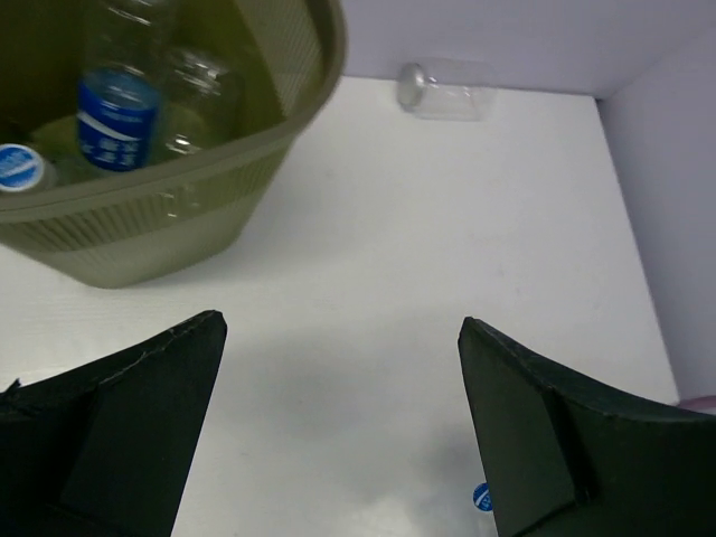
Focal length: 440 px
How far should you strafe to line up with the blue label at pixel (115, 133)? (Unit: cm) No need to be exact. Left: 21cm
How far should you strafe to line up with the blue-labelled bottle at pixel (128, 30)? (Unit: cm) No need to be exact. Left: 18cm
how far ahead of the gripper tips is the blue-labelled bottle at pixel (128, 30) along its axis
(Unit: cm) No need to be exact. 28cm
How far is the blue label at pixel (115, 133) beyond where the jaws currently end, along the gripper axis? (Unit: cm) No need to be exact. 25cm
